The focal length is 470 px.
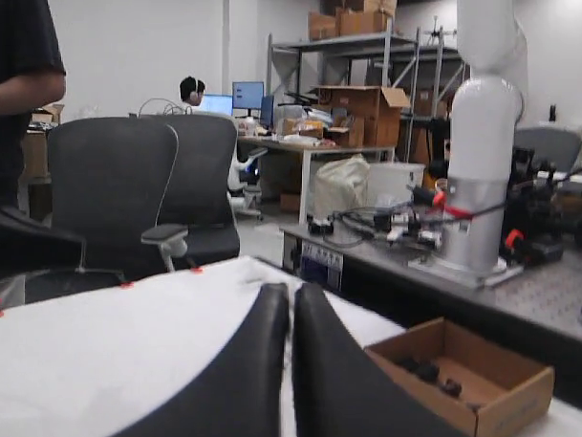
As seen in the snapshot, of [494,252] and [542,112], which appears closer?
[494,252]

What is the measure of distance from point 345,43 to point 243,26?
1.275 meters

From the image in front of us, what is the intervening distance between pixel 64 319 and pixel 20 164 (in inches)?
20.94

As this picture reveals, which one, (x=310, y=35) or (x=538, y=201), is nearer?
(x=538, y=201)

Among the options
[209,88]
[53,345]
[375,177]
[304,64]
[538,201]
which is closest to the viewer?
[53,345]

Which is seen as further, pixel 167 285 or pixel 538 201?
pixel 538 201

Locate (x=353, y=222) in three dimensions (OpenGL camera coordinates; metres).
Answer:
(0.144, -0.009, -1.088)

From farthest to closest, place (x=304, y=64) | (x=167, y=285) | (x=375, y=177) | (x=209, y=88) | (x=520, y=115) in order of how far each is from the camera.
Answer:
1. (x=304, y=64)
2. (x=209, y=88)
3. (x=375, y=177)
4. (x=167, y=285)
5. (x=520, y=115)

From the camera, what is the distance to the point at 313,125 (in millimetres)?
4352

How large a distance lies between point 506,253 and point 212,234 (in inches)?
66.43

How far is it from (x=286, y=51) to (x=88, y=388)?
5983mm

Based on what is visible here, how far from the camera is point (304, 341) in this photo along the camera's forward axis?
10.0 cm

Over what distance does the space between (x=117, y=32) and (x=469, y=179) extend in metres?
4.674

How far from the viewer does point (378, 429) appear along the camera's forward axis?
0.065m

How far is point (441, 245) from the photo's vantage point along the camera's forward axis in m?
0.843

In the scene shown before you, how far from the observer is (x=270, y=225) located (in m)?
4.337

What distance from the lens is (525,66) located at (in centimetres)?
80.7

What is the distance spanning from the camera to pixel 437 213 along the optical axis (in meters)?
0.961

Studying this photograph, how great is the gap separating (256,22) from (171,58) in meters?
1.244

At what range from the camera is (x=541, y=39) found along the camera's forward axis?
550.7cm

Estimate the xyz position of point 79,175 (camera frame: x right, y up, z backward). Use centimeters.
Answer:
(-76.4, 15.6, -169.9)

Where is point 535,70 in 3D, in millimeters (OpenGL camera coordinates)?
(2938, 1781, -5604)

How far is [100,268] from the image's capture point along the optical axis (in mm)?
1764
